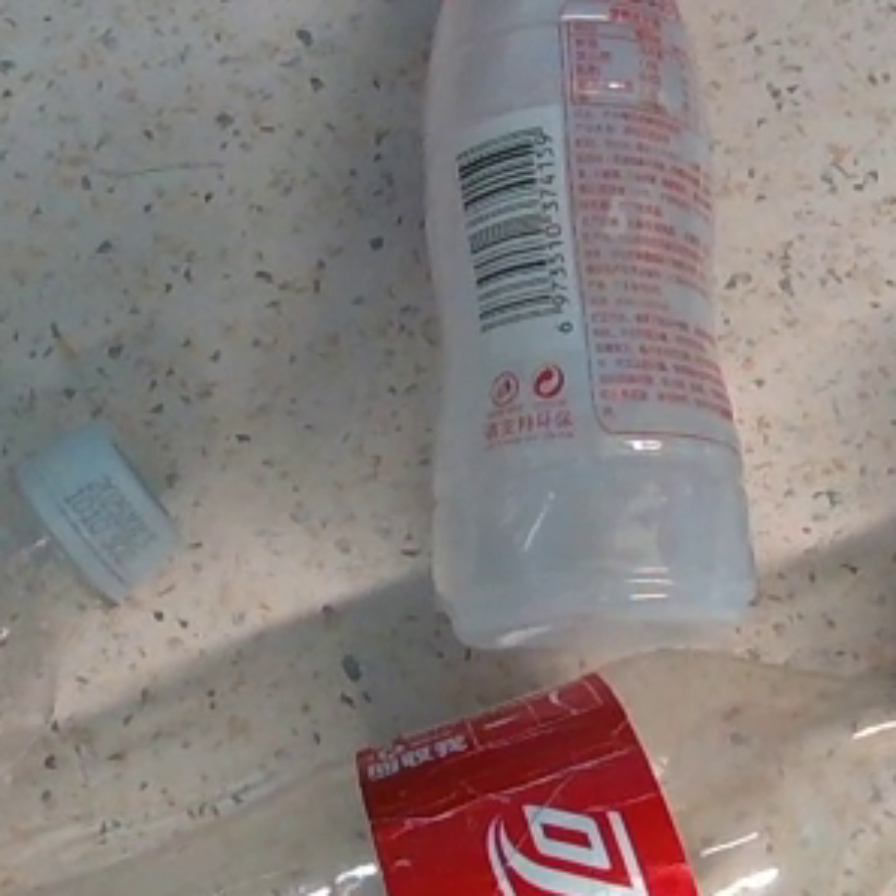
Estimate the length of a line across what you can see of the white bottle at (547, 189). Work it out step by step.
Physical size ≈ 5.0 cm
Edges: (430, 192), (707, 186)
Apparent size = √((707 - 430)² + (192 - 186)²) = 277 px
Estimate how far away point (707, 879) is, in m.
0.176
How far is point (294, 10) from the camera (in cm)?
26.8
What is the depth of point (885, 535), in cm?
24.7
